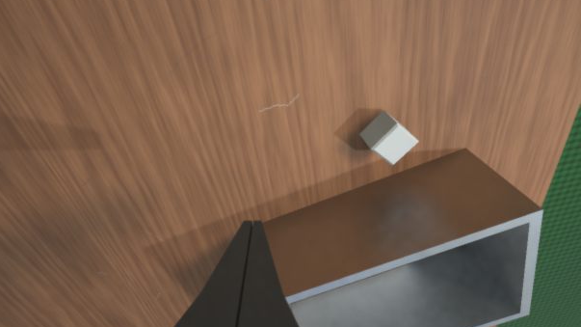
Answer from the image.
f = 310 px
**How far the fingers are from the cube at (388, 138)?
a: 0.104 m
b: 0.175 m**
a

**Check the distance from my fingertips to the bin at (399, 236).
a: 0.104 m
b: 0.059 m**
a

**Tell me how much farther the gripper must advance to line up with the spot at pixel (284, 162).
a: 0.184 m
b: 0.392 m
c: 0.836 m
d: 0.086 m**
d

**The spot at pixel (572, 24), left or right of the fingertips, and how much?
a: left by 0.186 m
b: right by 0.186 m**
b

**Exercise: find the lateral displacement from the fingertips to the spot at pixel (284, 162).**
Right by 0.015 m.

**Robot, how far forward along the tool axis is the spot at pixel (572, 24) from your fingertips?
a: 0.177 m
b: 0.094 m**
b

